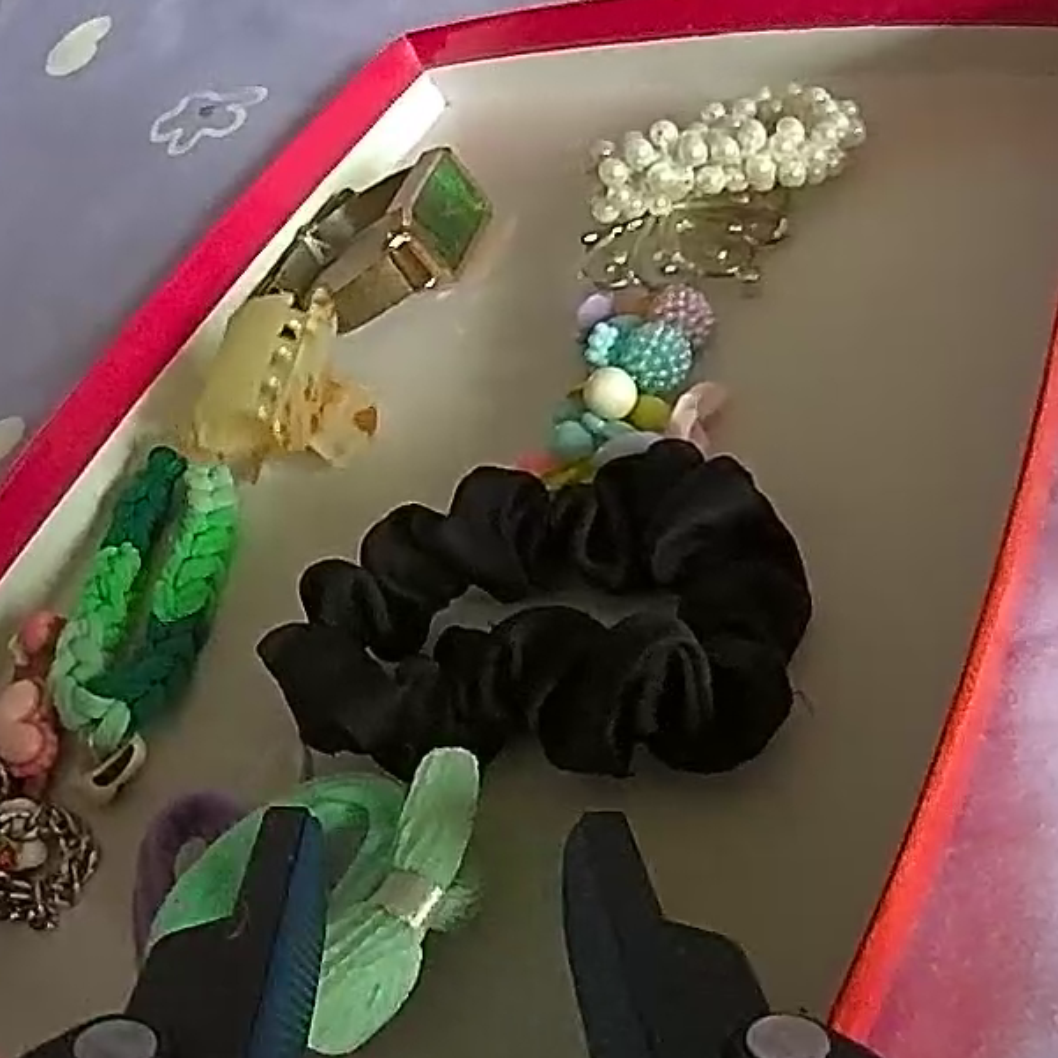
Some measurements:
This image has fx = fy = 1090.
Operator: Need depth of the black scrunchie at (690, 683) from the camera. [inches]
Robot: Roughly 5.3in
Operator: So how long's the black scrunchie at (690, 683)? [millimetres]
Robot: Roughly 78mm
